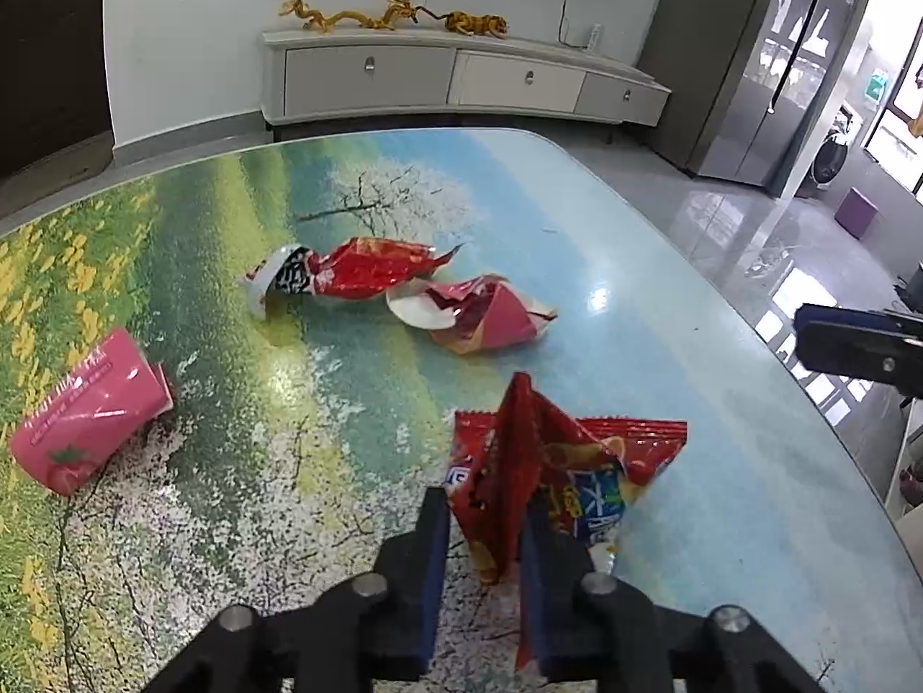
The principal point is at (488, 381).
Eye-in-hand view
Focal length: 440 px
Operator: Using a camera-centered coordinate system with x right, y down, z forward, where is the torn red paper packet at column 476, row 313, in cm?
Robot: (-0.3, -2.9, 17.7)
